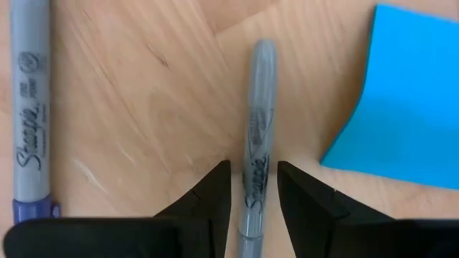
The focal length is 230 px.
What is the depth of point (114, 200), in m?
0.11
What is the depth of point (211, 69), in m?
0.10
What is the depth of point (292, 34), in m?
0.09
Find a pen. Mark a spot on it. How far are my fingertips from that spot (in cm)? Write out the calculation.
Where the fingertips would meet: pixel (253, 169), depth ≈ 10.9 cm
Pen: pixel (263, 74), depth ≈ 9.2 cm
Ahead = object depth - fingertip depth = 9.2 - 10.9 = -1.7 cm
Right of the fingertips ≈ 0.3 cm
Down from the fingertips ≈ -4.1 cm
Distance = sqrt(ahead^2 + right^2 + down^2) = sqrt((-1.7)^2 + 0.3^2 + (-4.1)^2) = 4.4 cm
